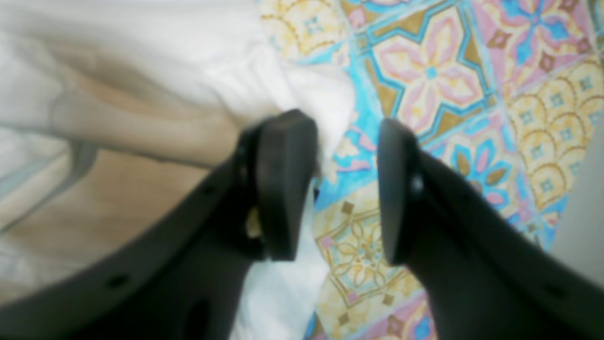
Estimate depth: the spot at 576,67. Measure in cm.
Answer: 24.5 cm
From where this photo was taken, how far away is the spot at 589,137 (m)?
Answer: 0.255 m
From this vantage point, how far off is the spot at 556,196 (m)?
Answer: 0.257 m
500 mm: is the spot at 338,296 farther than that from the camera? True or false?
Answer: False
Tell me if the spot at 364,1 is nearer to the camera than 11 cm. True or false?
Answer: False
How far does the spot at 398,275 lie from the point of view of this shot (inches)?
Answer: 9.4 in
